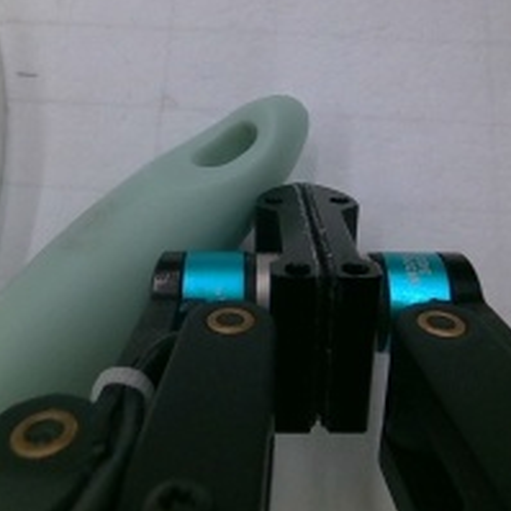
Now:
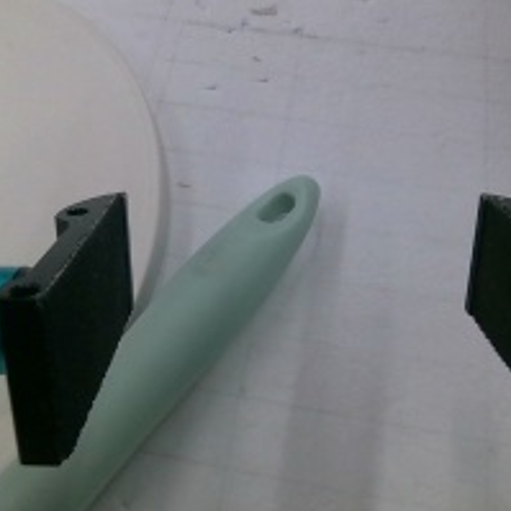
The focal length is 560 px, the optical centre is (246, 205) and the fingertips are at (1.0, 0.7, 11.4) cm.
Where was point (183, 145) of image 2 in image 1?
[23, 13]
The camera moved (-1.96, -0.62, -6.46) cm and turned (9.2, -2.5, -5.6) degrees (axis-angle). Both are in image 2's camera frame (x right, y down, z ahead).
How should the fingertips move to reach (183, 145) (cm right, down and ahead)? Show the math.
In image 1: (23, 13)
Lens distortion: small
Corrected for the turn = (23, 13) rotated by (-9.2, 2.5, 5.6) degrees = (74, 93)
Disparity in x = 74 - 183 = -109 px
Pixels from centre = 74 - 246 = -172 px
Depth = (focal length · move right - pixels from centre · move ahead) / disparity = (560 · (-1.96) - (-172) · (-6.46)) / (-109) = (-1097.6 - 1111.12) / (-109) = -2208.72 / (-109) = 20.3 cm
Right of the camera = (x - centre x) · depth / focal length = (183 - 246) · 20.3 / 560 = -2.3 cm
Down from the camera = (y - centre y) · depth / focal length = (145 - 205) · 20.3 / 560 = -2.2 cm
Offset = (right, down, depth) - fingertips = (-2.3, -2.2, 20.3) - (1.0, 0.7, 11.4) = (-3.3, -2.9, 8.9) cm
Would closing now pinch that exact spot? no
